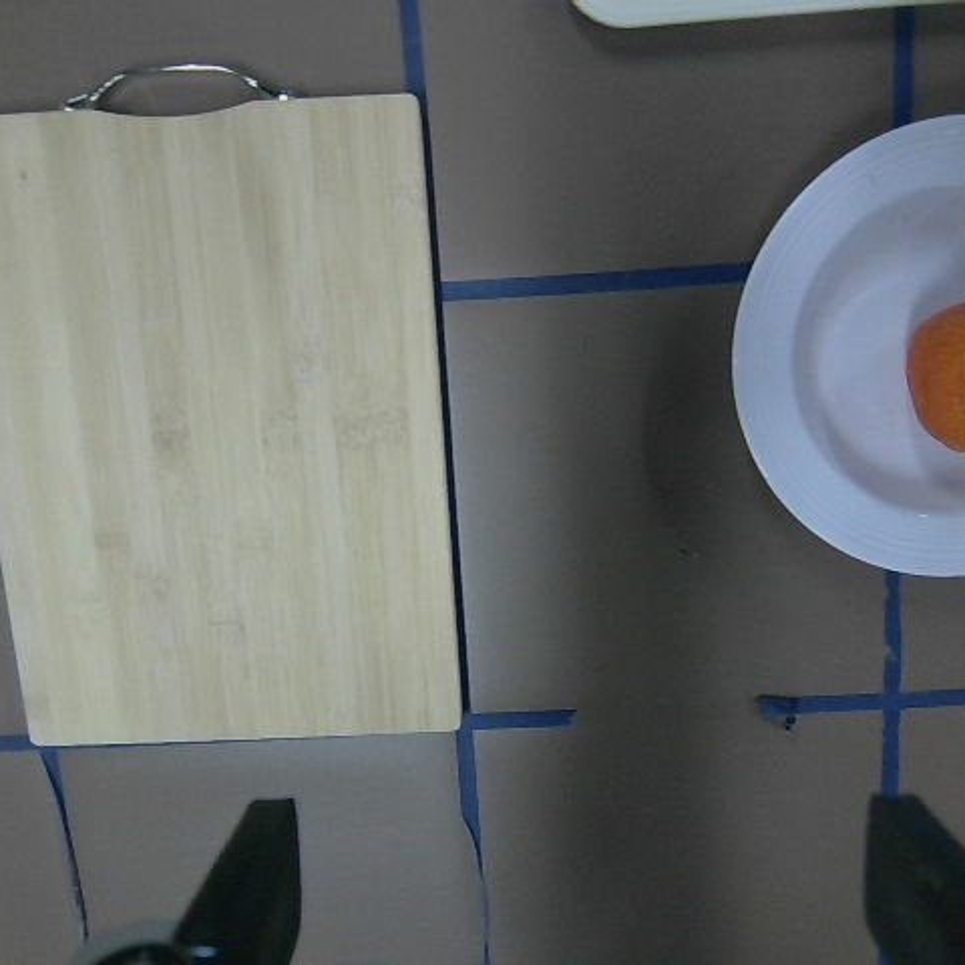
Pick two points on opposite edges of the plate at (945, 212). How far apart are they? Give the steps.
Actual size ≈ 22.0 cm
Edge pixels: (935, 119), (935, 573)
Size in pixels = 573 - 119 = 454 px
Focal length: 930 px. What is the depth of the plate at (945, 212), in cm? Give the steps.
Depth = focal length · actual size / size in pixels = 930 · 22.0 / 454 = 45.1 cm
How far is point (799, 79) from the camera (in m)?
0.457
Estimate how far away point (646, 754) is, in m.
0.528
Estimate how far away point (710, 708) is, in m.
0.522
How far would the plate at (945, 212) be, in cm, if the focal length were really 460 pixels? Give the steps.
Depth = focal length · actual size / size in pixels = 460 · 22.0 / 454 = 22.3 cm
